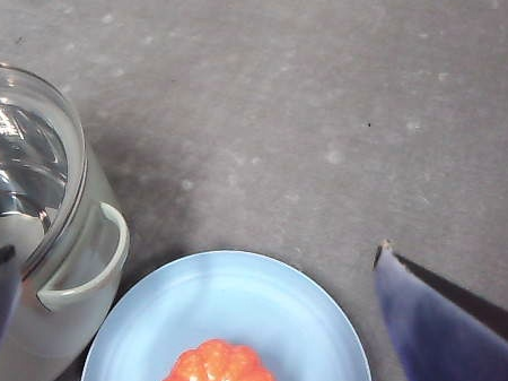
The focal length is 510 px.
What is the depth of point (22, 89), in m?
0.40
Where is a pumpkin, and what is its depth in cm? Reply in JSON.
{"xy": [220, 366], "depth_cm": 32.6}
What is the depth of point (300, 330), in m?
0.39
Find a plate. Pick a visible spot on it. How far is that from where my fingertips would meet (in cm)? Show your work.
Where the fingertips would meet: at (198, 259), depth ≈ 13.4 cm
Plate: at (241, 297), depth ≈ 41.0 cm
Ahead = object depth - fingertip depth = 41.0 - 13.4 = 27.6 cm
Right of the fingertips ≈ 3.4 cm
Down from the fingertips ≈ 8.4 cm
Distance = √(ahead² + right² + down²) = √(27.6² + 3.4² + 8.4²) = 29.0 cm
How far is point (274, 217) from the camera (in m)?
0.46
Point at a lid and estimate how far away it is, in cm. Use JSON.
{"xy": [2, 182], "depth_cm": 45.6}
